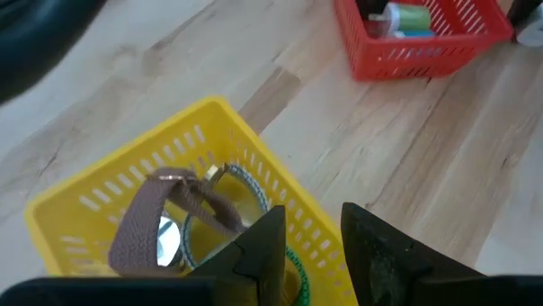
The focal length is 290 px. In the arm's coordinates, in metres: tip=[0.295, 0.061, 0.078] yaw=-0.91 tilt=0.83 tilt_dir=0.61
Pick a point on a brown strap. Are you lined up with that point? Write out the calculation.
Brown strap: at (139, 223)
Going straight down, the gripper lands at: (300, 253)
Offset right in the picture ≈ -0.074 m
Offset up in the picture ≈ 0.002 m
Picture right, in the arm's axes = (cos(yaw), sin(yaw)) = (cos(-0.91), sin(-0.91)) = (0.614, -0.790)
Picture up, in the arm's axes = (-sin(yaw), cos(yaw)) = (0.790, 0.614)
Move = offset right × picture right + offset up × picture up = -0.074 × (0.614, -0.790) + 0.002 × (0.790, 0.614) = (-0.044, 0.060) m
New position = tip + move = (0.295, 0.061) + (-0.044, 0.060) = (0.251, 0.121) m
Length of the move = √((-0.044)² + 0.060²) = 0.074 m
Lined up (within 0.02 m)? 0.074 ≥ 0.02, so no
